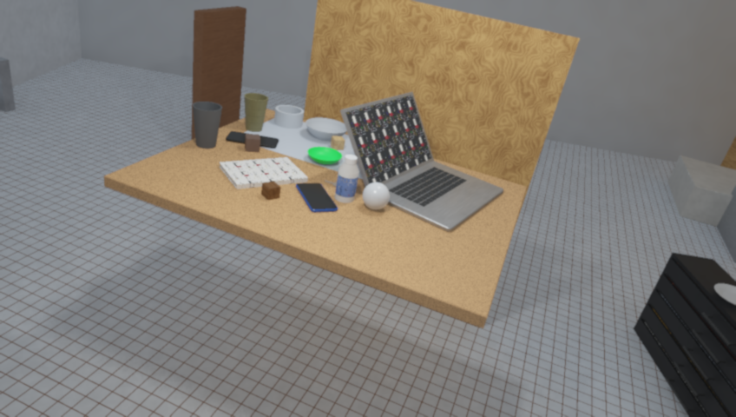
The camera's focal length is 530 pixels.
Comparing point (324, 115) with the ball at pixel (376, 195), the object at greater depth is point (324, 115).
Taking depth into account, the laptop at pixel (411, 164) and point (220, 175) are 2 feet apart.
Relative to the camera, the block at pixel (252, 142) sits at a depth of 5 feet.
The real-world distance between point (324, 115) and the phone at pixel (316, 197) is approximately 3 feet.
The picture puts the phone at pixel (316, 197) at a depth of 4 feet.
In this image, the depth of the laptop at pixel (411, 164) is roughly 5 feet.
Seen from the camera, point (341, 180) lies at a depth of 4 feet.
